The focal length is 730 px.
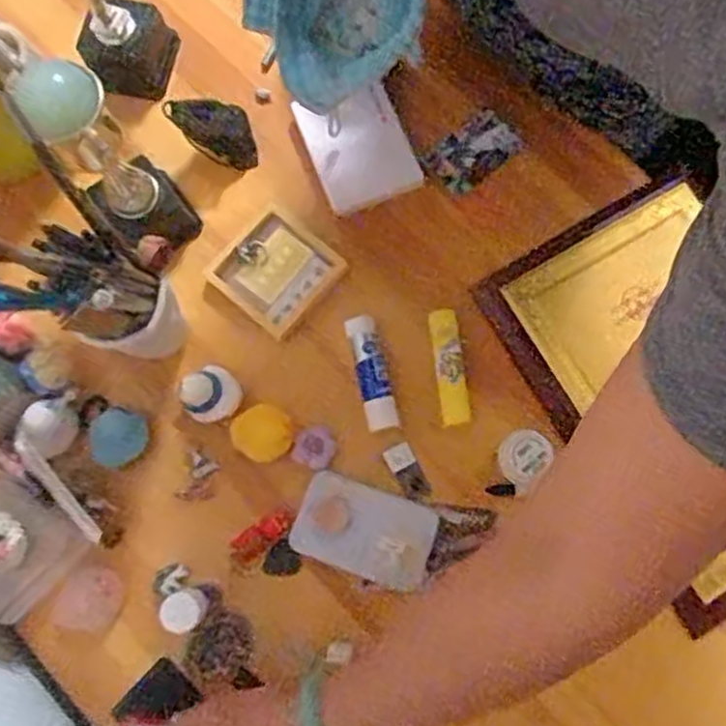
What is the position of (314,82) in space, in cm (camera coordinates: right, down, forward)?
(-2.5, -14.8, 37.7)

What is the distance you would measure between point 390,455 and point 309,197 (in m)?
0.242

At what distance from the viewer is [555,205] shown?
0.656 meters

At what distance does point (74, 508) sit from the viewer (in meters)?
0.564

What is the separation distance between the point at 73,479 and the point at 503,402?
0.356 metres

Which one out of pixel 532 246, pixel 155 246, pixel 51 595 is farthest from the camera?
pixel 532 246

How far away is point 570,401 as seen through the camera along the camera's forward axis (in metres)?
0.593

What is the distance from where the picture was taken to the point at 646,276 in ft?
2.007

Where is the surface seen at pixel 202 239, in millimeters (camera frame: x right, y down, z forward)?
(-141, -109, 642)

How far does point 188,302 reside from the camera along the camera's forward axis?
0.641 m

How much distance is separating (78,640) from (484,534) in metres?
0.326

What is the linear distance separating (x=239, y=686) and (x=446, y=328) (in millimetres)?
313

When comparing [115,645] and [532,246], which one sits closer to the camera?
[115,645]

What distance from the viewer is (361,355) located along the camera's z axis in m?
0.607

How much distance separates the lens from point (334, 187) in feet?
2.074

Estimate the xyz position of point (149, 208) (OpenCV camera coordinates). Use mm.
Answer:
(-173, -126, 593)

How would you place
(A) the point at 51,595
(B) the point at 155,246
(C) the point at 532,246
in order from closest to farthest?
(B) the point at 155,246 → (A) the point at 51,595 → (C) the point at 532,246

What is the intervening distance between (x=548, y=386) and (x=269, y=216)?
0.283 m

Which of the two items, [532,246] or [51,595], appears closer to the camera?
[51,595]

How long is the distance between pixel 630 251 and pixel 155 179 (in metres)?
0.411

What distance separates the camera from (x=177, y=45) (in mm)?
685

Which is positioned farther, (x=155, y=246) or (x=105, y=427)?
(x=105, y=427)

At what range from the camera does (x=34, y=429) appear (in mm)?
580
